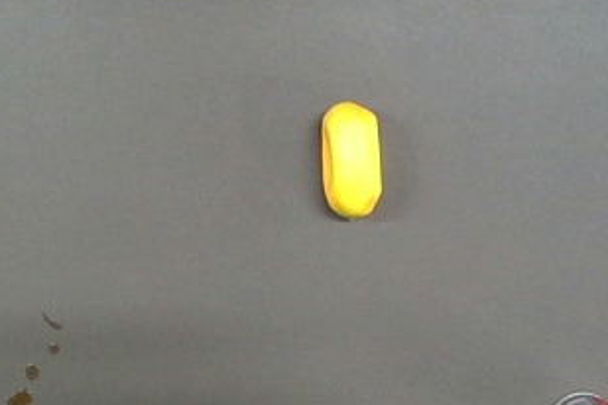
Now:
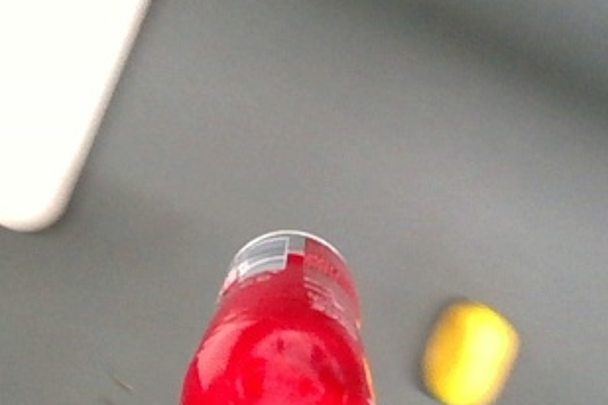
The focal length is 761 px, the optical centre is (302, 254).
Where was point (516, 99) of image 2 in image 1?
out of view
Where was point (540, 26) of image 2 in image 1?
out of view
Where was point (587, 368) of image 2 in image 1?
[485, 128]
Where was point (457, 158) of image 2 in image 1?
out of view
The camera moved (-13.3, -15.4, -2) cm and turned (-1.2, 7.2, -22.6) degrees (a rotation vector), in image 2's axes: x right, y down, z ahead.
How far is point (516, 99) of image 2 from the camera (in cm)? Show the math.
In image 1: out of view, so can't triangulate
Depth by eye ≈ 56.2 cm
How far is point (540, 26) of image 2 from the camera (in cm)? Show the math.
In image 1: out of view, so can't triangulate
Depth by eye ≈ 55.1 cm
